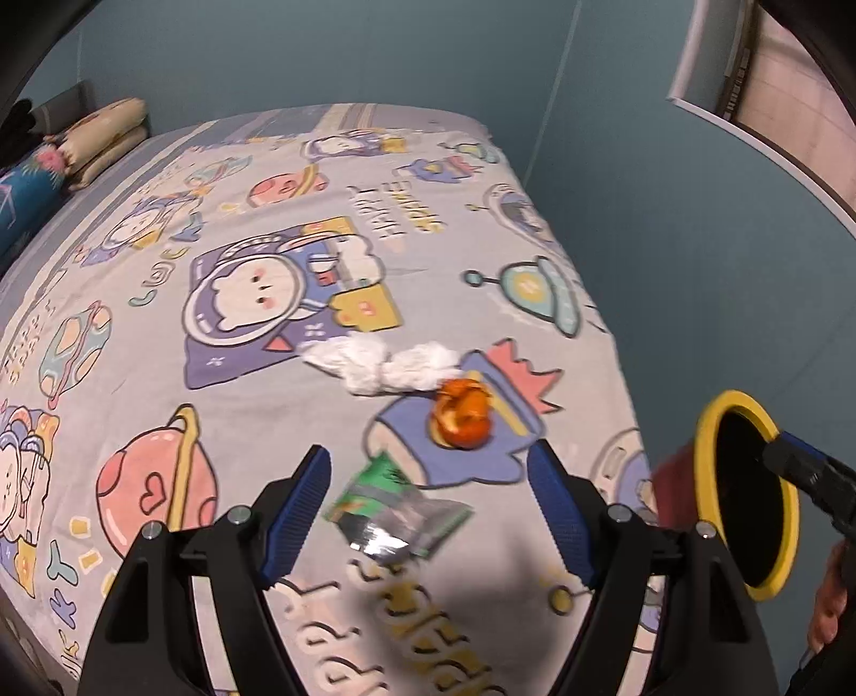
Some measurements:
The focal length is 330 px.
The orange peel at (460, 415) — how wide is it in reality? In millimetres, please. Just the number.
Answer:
52
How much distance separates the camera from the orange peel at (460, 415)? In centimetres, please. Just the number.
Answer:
28
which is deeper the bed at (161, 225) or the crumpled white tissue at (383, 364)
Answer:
bed
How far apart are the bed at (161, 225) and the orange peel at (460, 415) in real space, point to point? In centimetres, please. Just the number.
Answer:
64
